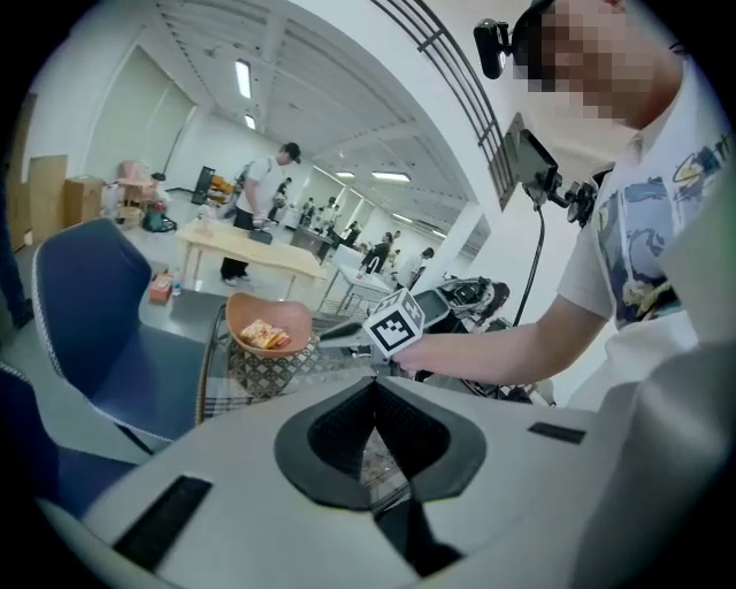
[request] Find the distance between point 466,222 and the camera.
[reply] Depth: 237.5 cm.
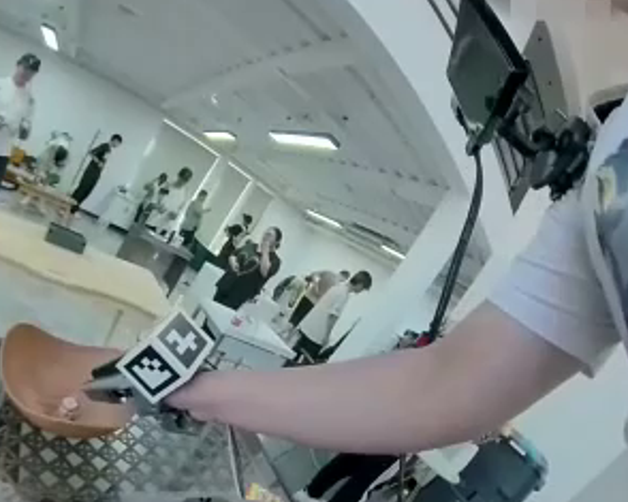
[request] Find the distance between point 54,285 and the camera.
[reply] Depth: 113.9 cm.
